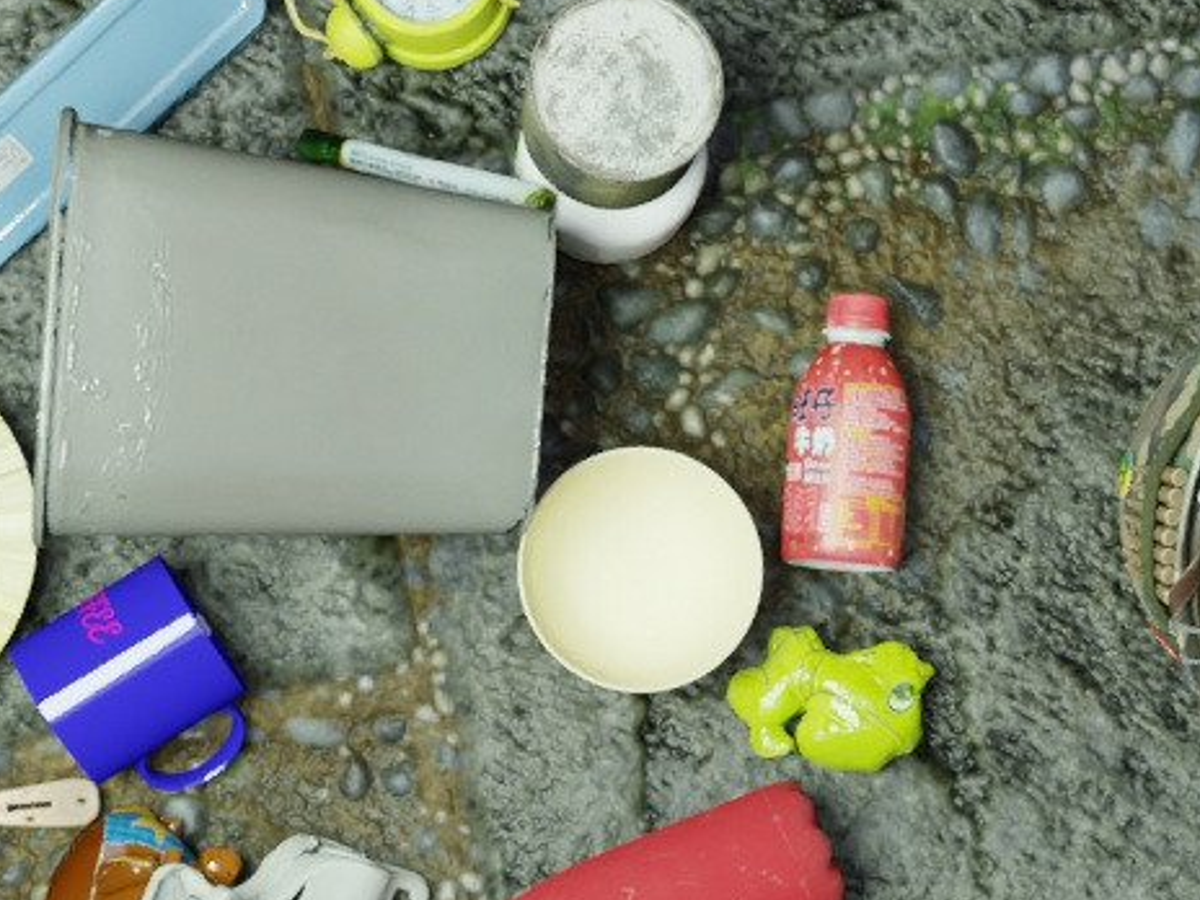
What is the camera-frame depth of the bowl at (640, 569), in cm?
117.7
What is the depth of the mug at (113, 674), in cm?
115.6
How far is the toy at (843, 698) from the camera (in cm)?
120.4
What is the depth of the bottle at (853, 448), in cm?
119.9
